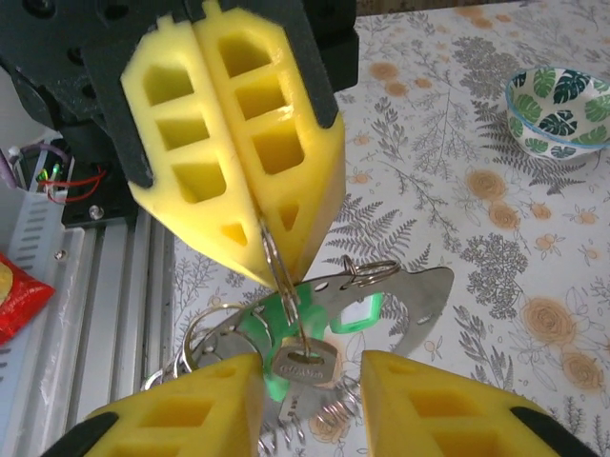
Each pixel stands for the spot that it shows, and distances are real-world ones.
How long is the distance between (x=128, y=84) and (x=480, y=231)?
343mm

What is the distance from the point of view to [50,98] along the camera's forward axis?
0.298m

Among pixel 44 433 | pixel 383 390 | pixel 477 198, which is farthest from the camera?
pixel 477 198

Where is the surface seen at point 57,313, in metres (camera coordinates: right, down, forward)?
(-0.213, 0.073, 0.313)

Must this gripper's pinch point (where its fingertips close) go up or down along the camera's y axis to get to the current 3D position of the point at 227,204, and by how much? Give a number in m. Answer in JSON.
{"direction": "up", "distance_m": 0.041}

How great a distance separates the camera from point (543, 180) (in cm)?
39.0

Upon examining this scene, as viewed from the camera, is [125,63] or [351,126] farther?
[351,126]

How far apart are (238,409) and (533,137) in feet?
1.318

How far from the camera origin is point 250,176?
0.083m

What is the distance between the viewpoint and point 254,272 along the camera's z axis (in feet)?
0.279

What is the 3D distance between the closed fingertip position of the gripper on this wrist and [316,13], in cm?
10.8

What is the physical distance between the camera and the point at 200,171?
85mm

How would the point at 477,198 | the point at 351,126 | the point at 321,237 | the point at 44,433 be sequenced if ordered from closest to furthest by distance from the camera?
the point at 321,237 → the point at 44,433 → the point at 477,198 → the point at 351,126

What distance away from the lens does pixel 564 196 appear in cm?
37.7

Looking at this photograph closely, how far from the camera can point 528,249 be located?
0.344m

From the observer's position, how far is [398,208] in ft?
1.220

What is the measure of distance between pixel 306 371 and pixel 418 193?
30.9cm

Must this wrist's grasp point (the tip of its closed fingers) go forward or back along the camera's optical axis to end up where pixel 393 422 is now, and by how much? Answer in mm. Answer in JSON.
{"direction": "back", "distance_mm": 31}

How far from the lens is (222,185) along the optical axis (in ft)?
0.293

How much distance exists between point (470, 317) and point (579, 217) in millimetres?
166

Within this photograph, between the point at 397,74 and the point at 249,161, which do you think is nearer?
the point at 249,161

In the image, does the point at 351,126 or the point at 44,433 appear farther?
the point at 351,126

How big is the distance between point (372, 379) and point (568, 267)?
1.111 ft

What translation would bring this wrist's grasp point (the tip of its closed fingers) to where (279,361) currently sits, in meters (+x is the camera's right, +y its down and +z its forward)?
(-0.009, 0.001, 0.009)

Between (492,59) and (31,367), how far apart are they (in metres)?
0.625

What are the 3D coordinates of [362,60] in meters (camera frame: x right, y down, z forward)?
(0.076, -0.232, 0.512)

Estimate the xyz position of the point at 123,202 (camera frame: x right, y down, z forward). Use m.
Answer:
(-0.182, -0.026, 0.366)
